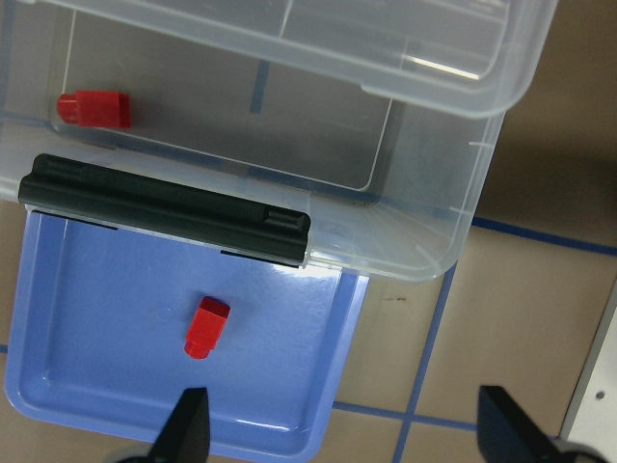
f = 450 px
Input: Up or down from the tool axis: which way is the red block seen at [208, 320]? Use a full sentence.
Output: In the gripper's own frame, pointing straight at the red block seen at [208, 320] requires the gripper to move down.
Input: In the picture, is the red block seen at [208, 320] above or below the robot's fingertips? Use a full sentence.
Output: The red block seen at [208, 320] appears above the robot's fingertips in the picture.
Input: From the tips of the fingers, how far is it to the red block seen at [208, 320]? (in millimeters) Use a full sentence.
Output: The distance from the fingertips to the red block seen at [208, 320] is 310mm.
